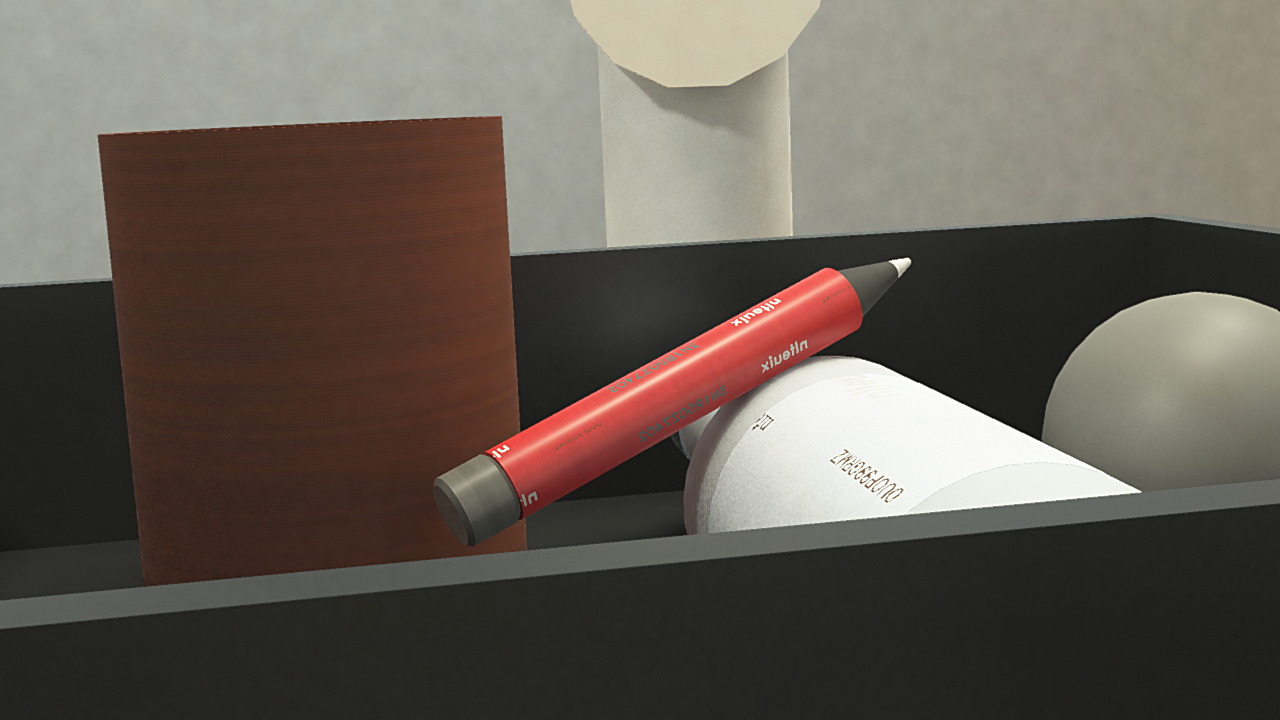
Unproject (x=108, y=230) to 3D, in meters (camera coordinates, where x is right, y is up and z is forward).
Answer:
(-0.107, 0.026, 0.303)

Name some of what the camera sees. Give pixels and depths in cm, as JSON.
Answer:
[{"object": "mug", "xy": [309, 338], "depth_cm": 28.2}]

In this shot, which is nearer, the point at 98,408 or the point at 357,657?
the point at 357,657

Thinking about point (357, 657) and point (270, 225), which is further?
point (270, 225)

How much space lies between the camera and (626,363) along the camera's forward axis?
0.43m

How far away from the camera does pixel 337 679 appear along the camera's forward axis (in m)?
0.13

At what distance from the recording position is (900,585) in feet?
0.46

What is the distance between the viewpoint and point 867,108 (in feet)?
11.84

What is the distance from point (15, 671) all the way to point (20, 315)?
0.30m

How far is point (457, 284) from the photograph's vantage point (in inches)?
11.65

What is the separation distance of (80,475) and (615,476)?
14.8 cm

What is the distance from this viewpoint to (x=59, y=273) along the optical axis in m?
3.28

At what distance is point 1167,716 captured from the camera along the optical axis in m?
0.15

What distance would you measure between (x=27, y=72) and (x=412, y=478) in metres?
3.23

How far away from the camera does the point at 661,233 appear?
1.666 ft

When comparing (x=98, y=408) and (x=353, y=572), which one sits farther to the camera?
(x=98, y=408)

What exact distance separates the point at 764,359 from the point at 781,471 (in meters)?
0.04

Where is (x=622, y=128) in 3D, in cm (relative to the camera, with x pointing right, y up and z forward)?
(-0.6, 7.8, 51.1)
